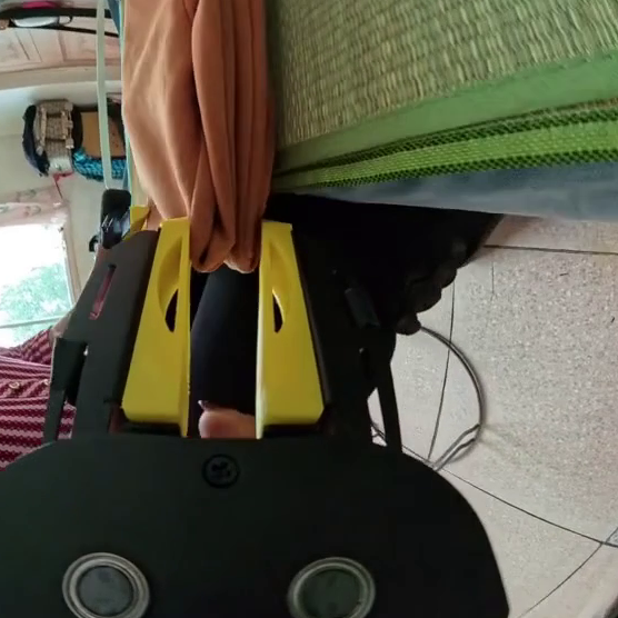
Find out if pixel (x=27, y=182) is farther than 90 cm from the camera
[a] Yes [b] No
[a] Yes
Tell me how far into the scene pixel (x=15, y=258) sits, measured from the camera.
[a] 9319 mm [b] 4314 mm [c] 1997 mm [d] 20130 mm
[c] 1997 mm
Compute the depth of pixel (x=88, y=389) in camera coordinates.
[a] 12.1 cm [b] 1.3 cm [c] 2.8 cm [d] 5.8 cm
[d] 5.8 cm
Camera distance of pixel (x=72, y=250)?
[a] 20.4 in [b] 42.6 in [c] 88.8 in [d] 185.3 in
[c] 88.8 in
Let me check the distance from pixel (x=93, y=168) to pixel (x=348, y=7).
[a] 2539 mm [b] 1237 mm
[a] 2539 mm
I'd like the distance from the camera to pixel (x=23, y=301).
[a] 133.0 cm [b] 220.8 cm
[b] 220.8 cm
